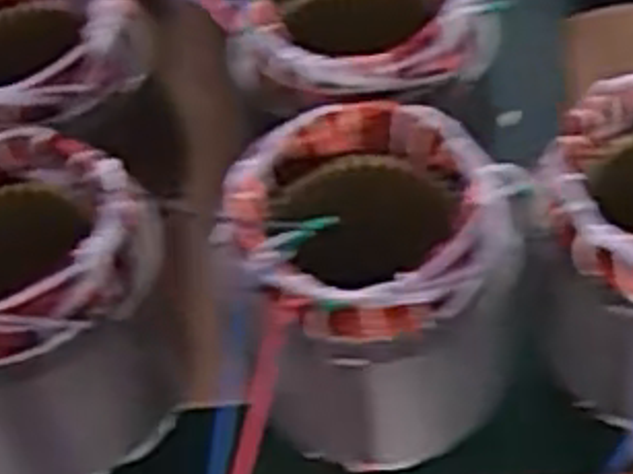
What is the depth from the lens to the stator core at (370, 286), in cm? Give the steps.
Opposite edges: (363, 101), (363, 473)
Real span parallel to the image plane ≈ 20.1 cm
Apparent span = 473 - 101 = 372 px
Focal length ≈ 1200 px
Distance = focal length · real span / apparent span = 1200 · 20.1 / 372 = 64.8 cm
